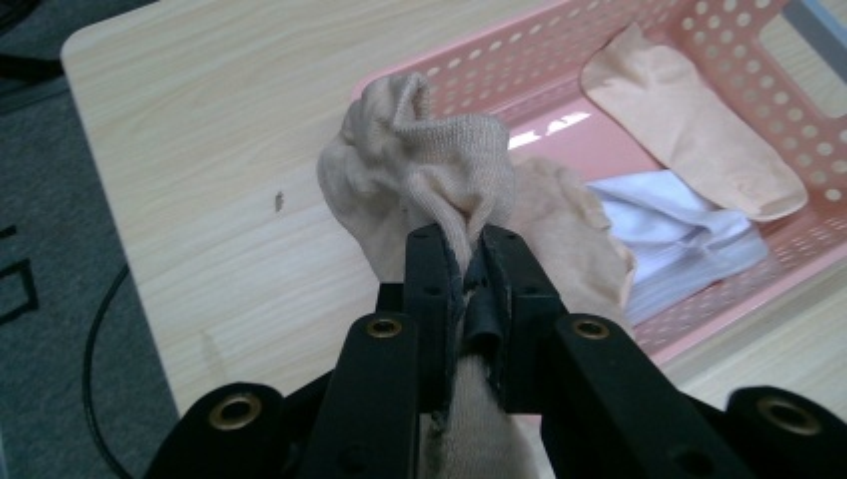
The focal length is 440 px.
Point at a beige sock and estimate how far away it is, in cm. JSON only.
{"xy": [642, 84], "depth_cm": 34.3}
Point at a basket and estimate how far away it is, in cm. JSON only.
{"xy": [504, 74], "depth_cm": 30.9}
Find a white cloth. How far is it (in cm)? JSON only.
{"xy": [696, 244], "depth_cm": 27.8}
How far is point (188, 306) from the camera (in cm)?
29.4
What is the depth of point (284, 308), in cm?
29.5
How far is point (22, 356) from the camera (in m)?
0.904
